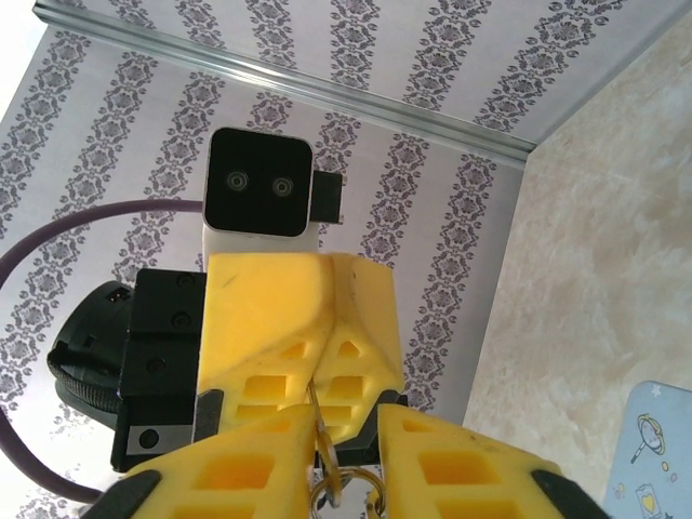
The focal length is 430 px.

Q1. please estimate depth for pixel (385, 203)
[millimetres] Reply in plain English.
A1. Looks like 784 mm.

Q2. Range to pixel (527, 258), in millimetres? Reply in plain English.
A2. Somewhere near 612 mm.

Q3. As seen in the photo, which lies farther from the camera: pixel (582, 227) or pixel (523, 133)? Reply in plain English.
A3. I'd go with pixel (523, 133).

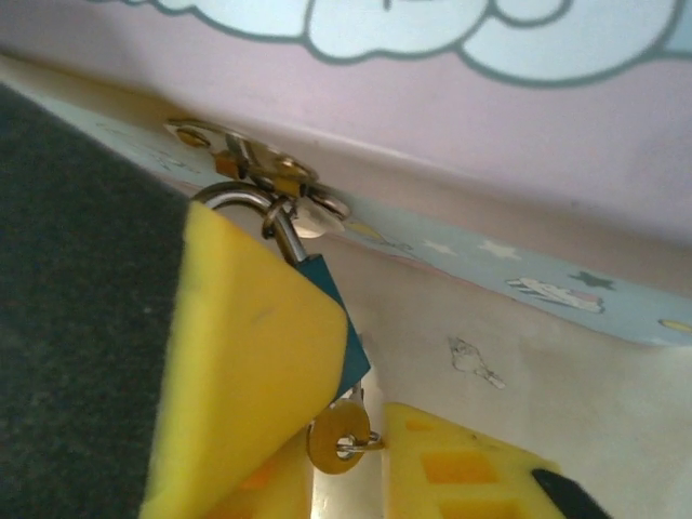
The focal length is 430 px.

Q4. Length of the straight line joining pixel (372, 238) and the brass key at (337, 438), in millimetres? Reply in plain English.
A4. It comes to 44 mm.

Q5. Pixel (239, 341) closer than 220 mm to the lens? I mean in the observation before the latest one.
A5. yes

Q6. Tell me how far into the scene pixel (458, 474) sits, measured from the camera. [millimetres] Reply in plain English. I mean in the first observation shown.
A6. Estimated at 71 mm.

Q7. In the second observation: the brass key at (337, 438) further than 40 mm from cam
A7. yes

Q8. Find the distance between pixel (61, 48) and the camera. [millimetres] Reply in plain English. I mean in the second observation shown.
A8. 62 mm or so.

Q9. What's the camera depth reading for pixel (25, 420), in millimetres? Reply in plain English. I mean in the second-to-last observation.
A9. Approximately 711 mm.

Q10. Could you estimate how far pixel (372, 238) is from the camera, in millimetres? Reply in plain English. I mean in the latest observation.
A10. 100 mm.

